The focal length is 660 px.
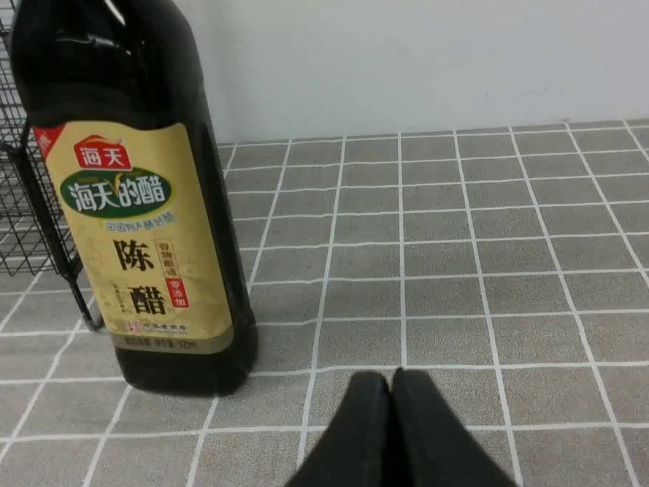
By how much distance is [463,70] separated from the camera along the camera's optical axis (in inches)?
21.85

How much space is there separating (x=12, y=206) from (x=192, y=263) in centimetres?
32.4

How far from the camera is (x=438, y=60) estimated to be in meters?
0.552

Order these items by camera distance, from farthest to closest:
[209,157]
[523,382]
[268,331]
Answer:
1. [268,331]
2. [523,382]
3. [209,157]

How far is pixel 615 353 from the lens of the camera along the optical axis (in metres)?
0.340

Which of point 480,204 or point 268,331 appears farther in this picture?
point 480,204

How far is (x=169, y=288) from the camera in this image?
0.995ft

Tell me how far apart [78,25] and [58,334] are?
9.28 inches

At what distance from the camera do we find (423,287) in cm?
40.6

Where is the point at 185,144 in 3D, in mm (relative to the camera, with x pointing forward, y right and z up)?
(266, -55, 39)

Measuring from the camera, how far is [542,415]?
1.029ft

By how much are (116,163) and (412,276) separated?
21.1 cm

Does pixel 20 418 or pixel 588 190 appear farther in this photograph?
pixel 588 190

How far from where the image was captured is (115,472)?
0.323m

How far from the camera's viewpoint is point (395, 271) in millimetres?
422

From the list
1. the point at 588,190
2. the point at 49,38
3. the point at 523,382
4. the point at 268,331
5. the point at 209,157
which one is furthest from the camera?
the point at 588,190

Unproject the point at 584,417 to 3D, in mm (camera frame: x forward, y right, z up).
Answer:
(309, 124, -83)

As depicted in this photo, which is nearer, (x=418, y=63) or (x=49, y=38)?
(x=49, y=38)

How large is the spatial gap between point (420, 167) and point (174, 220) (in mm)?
291

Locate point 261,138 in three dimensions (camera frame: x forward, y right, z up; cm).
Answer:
(61.1, -5.7, 9.6)

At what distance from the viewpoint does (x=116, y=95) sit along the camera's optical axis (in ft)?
0.805

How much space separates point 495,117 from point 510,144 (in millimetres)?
43
